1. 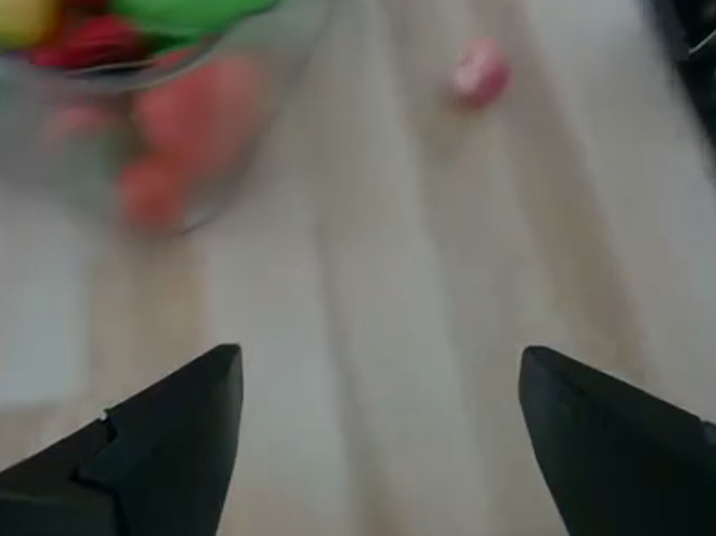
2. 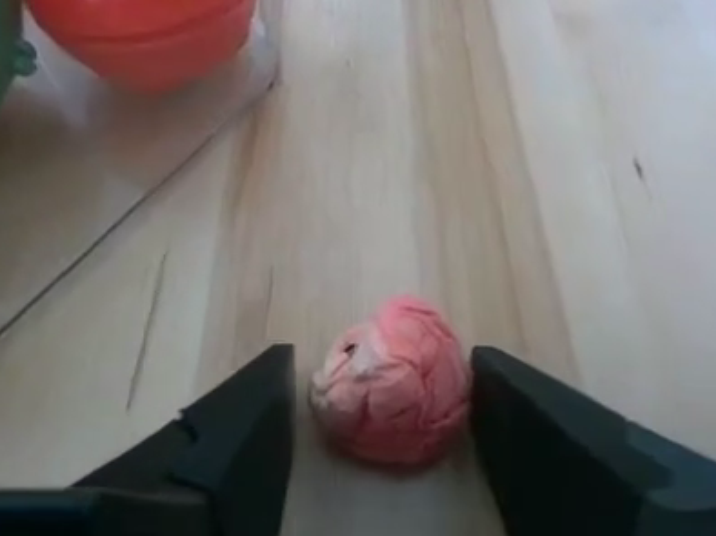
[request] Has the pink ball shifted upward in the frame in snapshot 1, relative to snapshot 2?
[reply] yes
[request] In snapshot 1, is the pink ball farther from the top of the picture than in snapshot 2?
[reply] no
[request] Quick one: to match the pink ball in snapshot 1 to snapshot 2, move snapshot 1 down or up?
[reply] down
